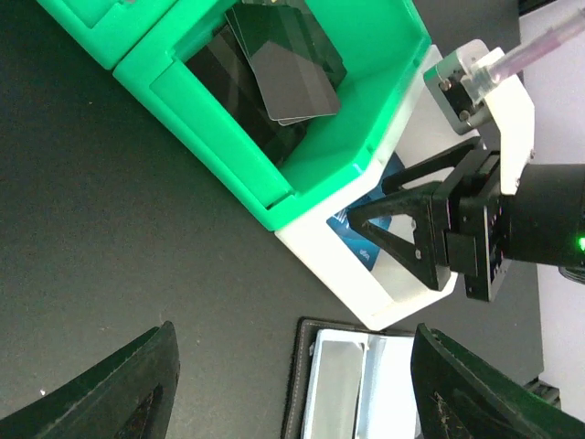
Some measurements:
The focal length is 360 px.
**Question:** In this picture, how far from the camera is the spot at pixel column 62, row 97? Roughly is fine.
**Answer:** Depth: 18 cm.

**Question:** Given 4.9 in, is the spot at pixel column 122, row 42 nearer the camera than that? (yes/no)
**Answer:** No

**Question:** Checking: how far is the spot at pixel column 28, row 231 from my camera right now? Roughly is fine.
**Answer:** About 17 cm.

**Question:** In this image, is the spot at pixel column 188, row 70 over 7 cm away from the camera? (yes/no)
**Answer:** Yes

